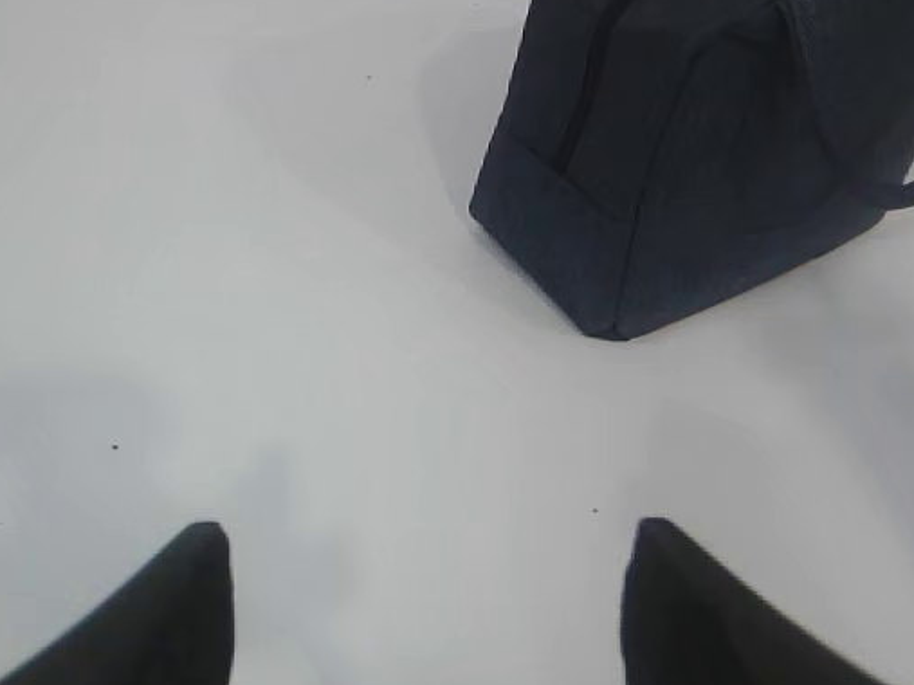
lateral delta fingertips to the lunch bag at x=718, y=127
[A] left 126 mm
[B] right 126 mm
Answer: B
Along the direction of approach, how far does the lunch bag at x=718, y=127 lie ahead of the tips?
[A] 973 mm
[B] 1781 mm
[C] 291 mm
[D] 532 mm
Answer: C
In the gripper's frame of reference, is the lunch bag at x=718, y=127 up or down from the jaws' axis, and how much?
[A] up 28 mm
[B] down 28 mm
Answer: A
